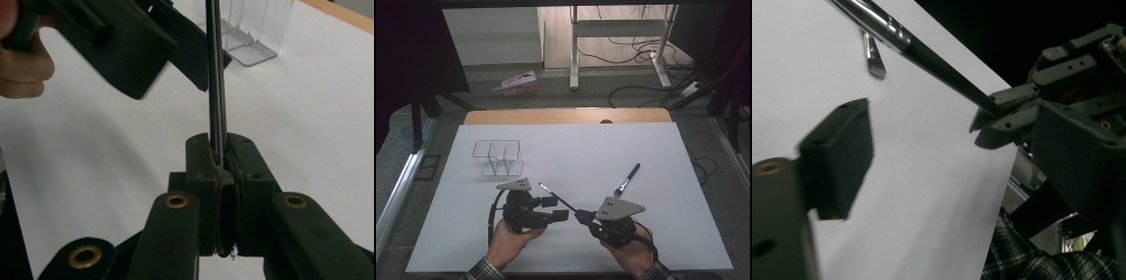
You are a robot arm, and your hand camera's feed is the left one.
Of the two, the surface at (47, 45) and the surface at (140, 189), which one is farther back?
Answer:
surface at (47, 45)
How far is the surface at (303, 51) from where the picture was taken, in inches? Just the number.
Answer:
15
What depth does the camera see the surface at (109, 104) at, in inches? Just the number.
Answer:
12
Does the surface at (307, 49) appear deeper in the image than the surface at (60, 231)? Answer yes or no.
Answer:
Yes
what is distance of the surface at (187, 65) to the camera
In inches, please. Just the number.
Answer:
6
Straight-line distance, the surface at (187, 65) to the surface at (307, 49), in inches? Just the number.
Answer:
11
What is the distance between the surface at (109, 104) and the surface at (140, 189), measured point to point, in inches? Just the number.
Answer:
5
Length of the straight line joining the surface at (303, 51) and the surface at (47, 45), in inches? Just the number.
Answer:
13
